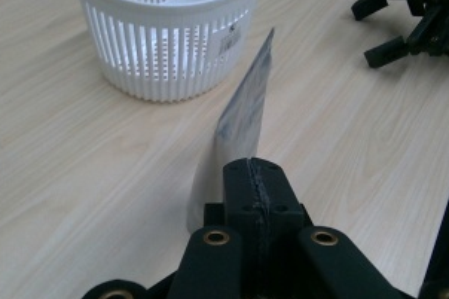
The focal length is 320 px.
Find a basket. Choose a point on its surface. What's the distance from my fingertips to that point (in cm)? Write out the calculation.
Where the fingertips would meet: pixel (249, 185), depth: about 11.4 cm
Basket: pixel (167, 30), depth: about 22.9 cm
Ahead = object depth - fingertip depth = 22.9 - 11.4 = 11.5 cm
Right of the fingertips: about -4.8 cm
Down from the fingertips: about -10.2 cm
Straight-line distance = sqrt(ahead^2 + right^2 + down^2) = sqrt(11.5^2 + (-4.8)^2 + (-10.2)^2) = 16.1 cm
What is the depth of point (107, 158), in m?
0.260
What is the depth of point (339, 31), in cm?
40.4
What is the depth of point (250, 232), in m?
0.083
